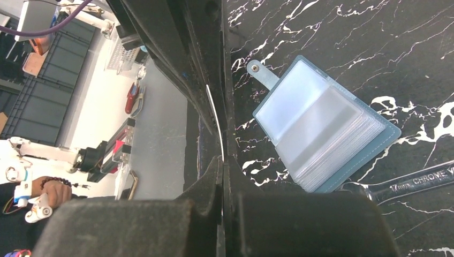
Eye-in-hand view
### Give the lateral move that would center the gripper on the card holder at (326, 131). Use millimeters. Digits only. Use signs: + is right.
101

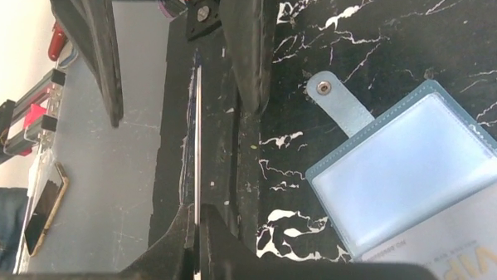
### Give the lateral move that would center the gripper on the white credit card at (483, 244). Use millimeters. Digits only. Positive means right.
141

